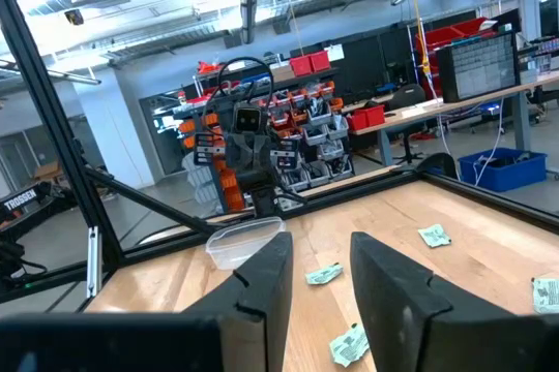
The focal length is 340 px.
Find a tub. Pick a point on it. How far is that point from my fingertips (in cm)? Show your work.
Where the fingertips would meet: pixel (319, 246), depth ≈ 10.9 cm
Tub: pixel (246, 240), depth ≈ 64.3 cm
Ahead = object depth − fingertip depth = 64.3 − 10.9 = 53.4 cm
Right of the fingertips ≈ -8.8 cm
Down from the fingertips ≈ 8.0 cm
Straight-line distance = √(ahead² + right² + down²) = √(53.4² + (-8.8)² + 8.0²) = 54.7 cm
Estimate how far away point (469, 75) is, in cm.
234.8
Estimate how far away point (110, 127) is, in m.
5.31
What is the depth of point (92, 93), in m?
5.23
